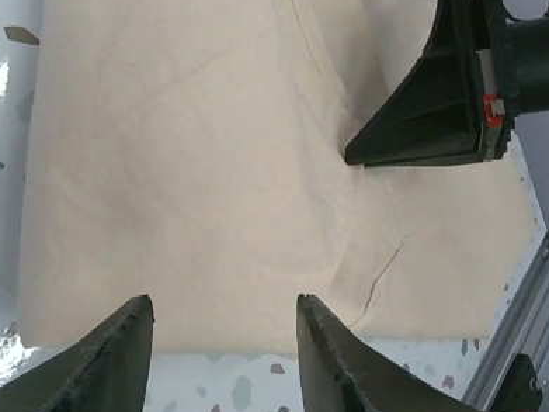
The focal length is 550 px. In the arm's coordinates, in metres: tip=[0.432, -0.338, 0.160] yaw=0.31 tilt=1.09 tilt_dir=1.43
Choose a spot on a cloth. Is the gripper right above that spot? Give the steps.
Cloth: at (211, 72)
Spot straight below the gripper: (75, 285)
Gap right in the image ≈ 0.063 m
Gap up in the image ≈ 0.103 m
Image right, in the arm's axes = (cos(yaw), sin(yaw)) = (cos(0.31), sin(0.31)) = (0.952, 0.305)
Image up, in the arm's axes = (-sin(yaw), cos(yaw)) = (-0.305, 0.952)
Move = gap right · image right + gap up · image up = 0.063 · (0.952, 0.305) + 0.103 · (-0.305, 0.952) = (0.029, 0.117) m
Goal = tip + move = (0.432, -0.338) + (0.029, 0.117) = (0.461, -0.221) m
Length of the move = √(0.029² + 0.117²) = 0.121 m
Lined up (within 0.02 m)? 0.121 ≥ 0.02, so no
